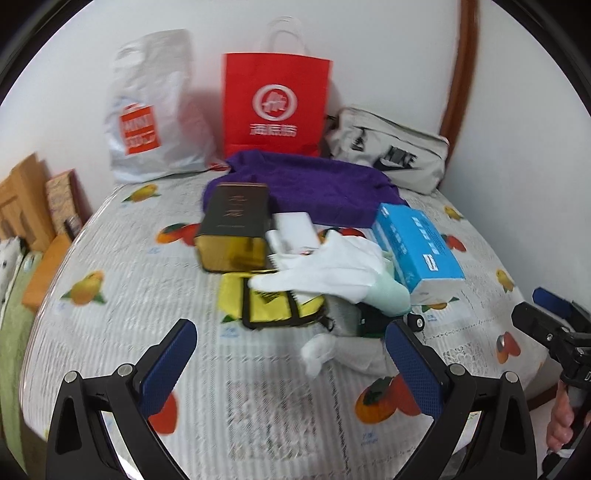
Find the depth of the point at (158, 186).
about 398mm
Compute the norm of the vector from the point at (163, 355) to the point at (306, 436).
about 153mm
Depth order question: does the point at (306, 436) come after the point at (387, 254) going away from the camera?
no
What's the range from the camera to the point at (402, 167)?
about 486mm
